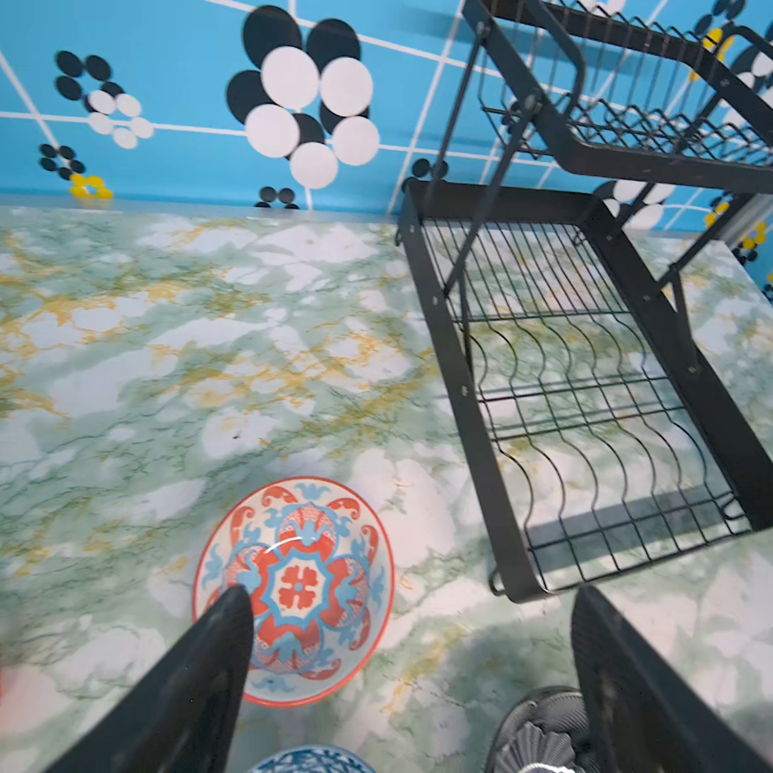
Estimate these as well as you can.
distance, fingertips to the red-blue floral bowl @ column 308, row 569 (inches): 9.9
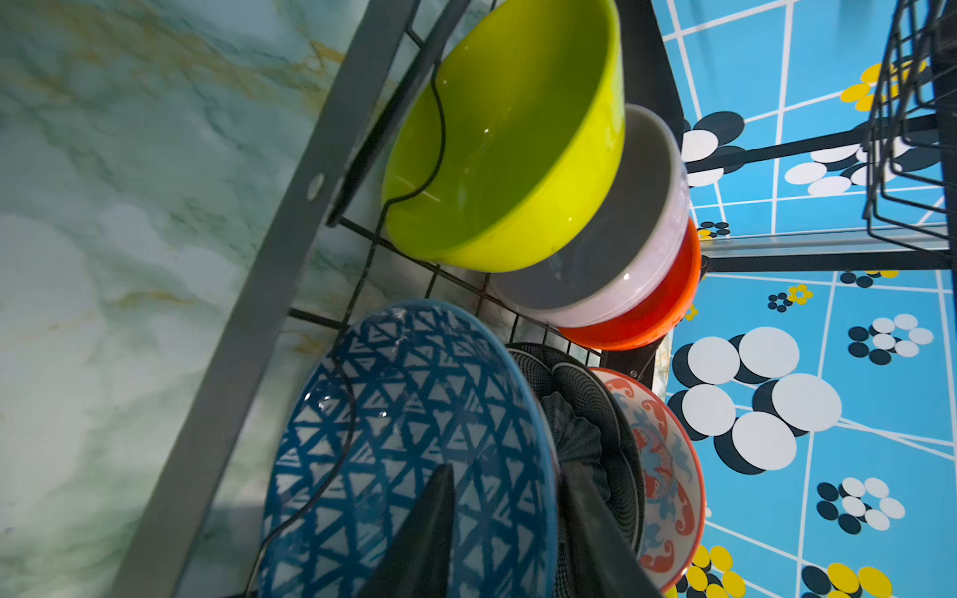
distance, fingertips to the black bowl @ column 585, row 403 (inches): 3.2
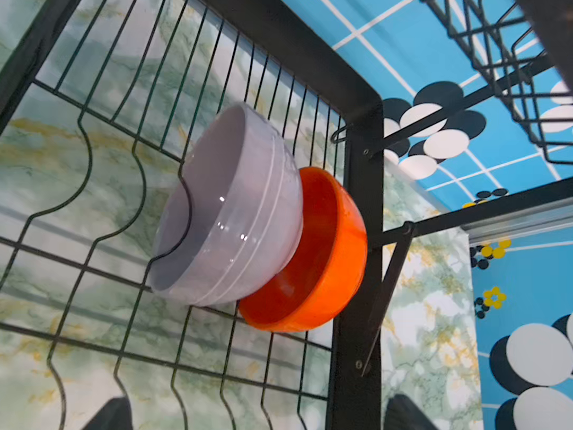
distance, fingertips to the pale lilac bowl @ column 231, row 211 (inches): 3.4
